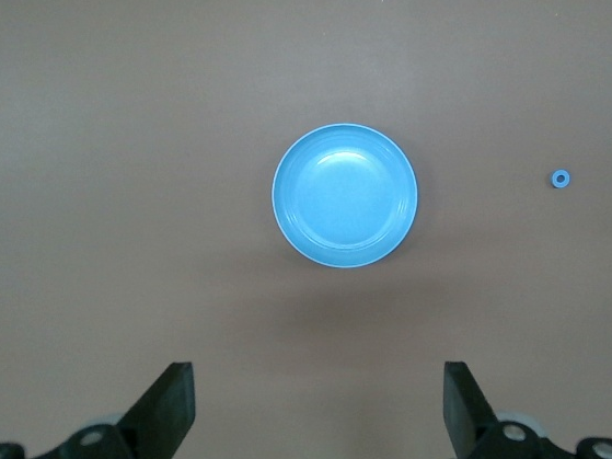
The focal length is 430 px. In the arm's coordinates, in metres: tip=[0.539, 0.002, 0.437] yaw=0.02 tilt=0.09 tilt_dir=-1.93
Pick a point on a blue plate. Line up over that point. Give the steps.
Blue plate: pixel (345, 184)
Spot straight below the gripper: (350, 200)
Gap right in the image ≈ -0.007 m
Gap up in the image ≈ 0.022 m
Image right, in the arm's axes = (cos(yaw), sin(yaw)) = (cos(0.02), sin(0.02)) = (1.000, 0.020)
Image up, in the arm's axes = (-sin(yaw), cos(yaw)) = (-0.020, 1.000)
Move = gap right × image right + gap up × image up = -0.007 × (1.000, 0.020) + 0.022 × (-0.020, 1.000) = (-0.007, 0.022) m
Target = tip + move = (0.539, 0.002) + (-0.007, 0.022) = (0.532, 0.024) m
Length of the move = √((-0.007)² + 0.022²) = 0.023 m
Already lined up (within 0.02 m)? 0.023 ≥ 0.02, so no
